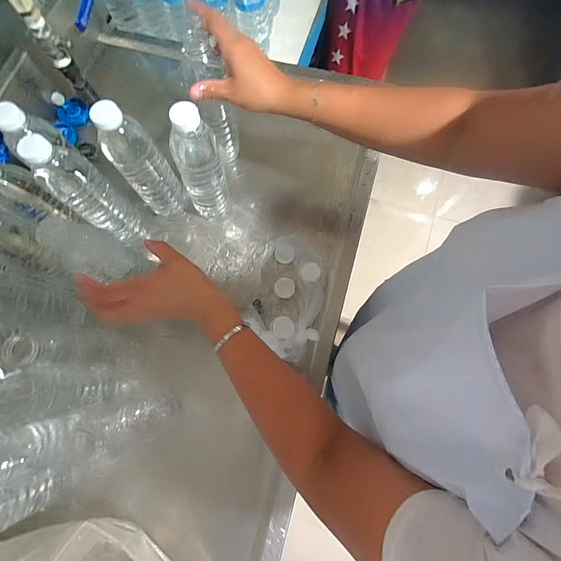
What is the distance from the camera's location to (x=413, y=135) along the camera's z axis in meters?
0.370

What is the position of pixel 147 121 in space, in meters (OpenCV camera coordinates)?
(-0.259, -0.310, 0.609)

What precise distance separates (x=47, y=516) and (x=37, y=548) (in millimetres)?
122

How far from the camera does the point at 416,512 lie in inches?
7.68

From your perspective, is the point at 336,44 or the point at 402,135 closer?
the point at 402,135

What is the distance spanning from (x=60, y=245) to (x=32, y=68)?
0.431 m

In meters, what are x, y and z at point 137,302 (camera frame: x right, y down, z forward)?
(-0.156, 0.023, 0.338)

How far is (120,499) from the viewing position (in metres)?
0.422

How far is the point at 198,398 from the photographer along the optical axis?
0.487 m

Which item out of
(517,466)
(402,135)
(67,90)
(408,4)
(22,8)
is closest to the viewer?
(517,466)

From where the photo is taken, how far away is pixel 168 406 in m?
0.467

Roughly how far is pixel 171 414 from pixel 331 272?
0.327 m

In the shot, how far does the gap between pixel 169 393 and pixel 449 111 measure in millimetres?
523

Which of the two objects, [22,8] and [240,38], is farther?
[22,8]

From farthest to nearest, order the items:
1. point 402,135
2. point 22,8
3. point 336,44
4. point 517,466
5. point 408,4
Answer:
point 336,44 → point 408,4 → point 22,8 → point 402,135 → point 517,466

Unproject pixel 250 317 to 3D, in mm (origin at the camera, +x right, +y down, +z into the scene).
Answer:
(-46, 57, 474)

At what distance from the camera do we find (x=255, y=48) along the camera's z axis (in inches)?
15.19

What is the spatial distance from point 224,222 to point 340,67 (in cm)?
64.5

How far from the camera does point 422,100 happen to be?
0.356 m

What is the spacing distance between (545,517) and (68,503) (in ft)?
1.782

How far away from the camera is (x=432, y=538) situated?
0.587 ft

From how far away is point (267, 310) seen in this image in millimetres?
490

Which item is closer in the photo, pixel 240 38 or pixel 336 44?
pixel 240 38
